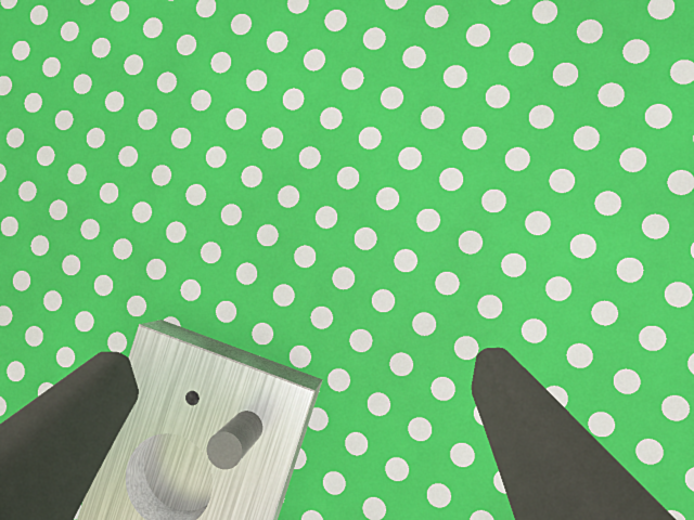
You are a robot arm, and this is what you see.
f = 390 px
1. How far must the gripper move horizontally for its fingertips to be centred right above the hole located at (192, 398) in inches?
about 2.1 inches
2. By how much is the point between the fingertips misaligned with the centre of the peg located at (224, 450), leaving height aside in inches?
about 1.7 inches
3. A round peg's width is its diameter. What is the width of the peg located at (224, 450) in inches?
about 0.5 inches
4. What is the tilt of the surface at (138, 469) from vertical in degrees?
about 0 deg
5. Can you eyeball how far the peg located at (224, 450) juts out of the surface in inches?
about 0.7 inches
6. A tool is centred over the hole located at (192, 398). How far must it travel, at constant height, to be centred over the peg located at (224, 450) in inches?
about 0.9 inches
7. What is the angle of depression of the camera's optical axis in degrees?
about 82 deg
